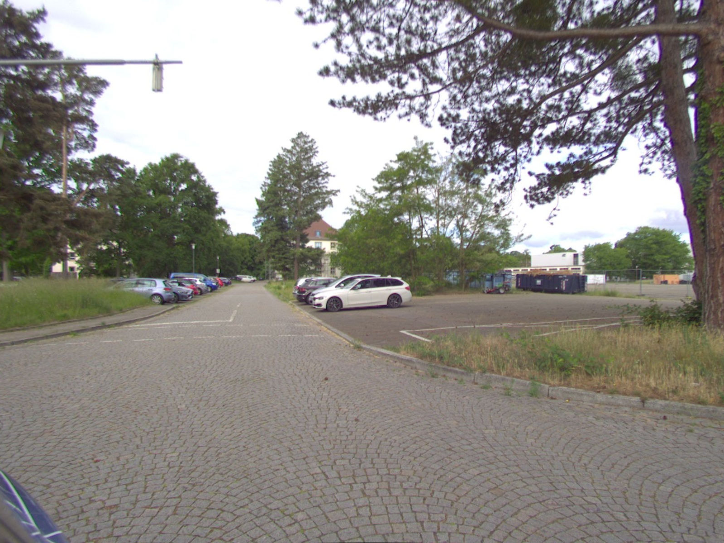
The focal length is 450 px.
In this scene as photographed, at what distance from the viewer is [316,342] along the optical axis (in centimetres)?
1039

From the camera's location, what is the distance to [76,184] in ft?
213

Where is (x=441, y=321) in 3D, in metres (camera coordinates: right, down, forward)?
(2.51, 1.52, 14.05)

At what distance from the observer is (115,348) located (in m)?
9.53

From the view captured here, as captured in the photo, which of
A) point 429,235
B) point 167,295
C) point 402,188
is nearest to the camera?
point 167,295

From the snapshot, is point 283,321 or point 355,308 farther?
point 355,308

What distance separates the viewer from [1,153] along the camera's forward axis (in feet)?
73.7

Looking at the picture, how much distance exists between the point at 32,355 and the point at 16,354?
334 millimetres

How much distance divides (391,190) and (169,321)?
1867 centimetres

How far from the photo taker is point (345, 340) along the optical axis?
11201 millimetres

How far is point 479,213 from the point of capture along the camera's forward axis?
3343 centimetres

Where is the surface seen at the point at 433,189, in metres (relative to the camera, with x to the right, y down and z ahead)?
(5.34, -5.93, 33.43)

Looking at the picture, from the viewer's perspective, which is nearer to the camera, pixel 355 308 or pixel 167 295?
pixel 355 308

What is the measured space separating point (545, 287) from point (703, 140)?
103 ft

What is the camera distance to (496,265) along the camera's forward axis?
3195 centimetres

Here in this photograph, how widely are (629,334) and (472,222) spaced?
23.9 metres

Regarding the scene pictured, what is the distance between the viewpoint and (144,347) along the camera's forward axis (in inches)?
372

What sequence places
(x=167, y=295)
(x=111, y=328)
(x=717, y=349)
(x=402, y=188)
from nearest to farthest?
(x=717, y=349) < (x=111, y=328) < (x=167, y=295) < (x=402, y=188)

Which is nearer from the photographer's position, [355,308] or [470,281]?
[355,308]

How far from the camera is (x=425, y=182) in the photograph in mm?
29216

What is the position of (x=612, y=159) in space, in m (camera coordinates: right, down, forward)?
(7.74, -3.34, 13.71)

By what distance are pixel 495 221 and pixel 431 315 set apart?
16.3 meters

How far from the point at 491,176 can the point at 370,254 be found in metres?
18.2
